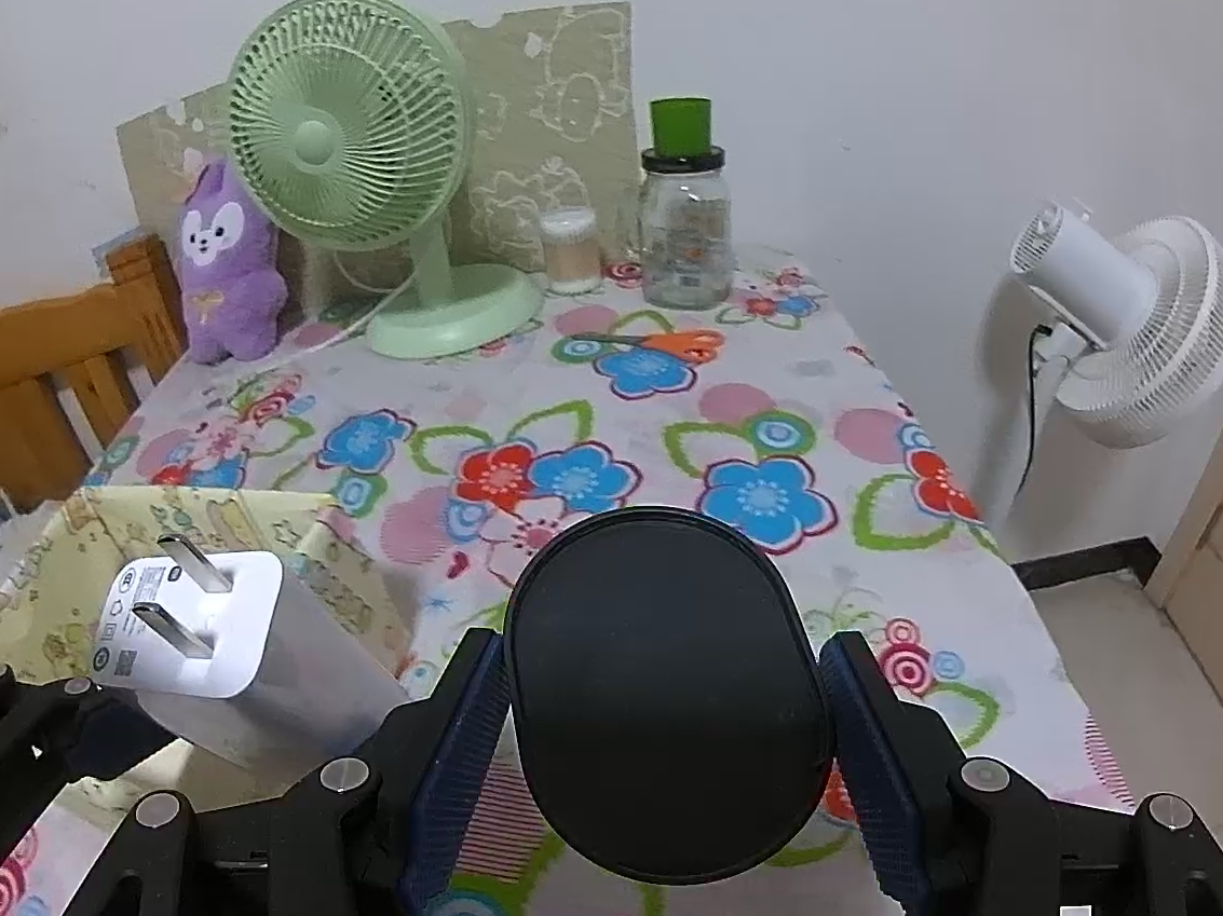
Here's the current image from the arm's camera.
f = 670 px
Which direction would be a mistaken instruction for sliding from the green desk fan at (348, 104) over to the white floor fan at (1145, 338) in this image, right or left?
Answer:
left
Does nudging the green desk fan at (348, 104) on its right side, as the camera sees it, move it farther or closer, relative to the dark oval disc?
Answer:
farther
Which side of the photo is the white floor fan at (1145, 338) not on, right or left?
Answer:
left
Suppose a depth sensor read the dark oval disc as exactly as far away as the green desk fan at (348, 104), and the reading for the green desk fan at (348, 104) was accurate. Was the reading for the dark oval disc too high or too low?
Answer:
too high
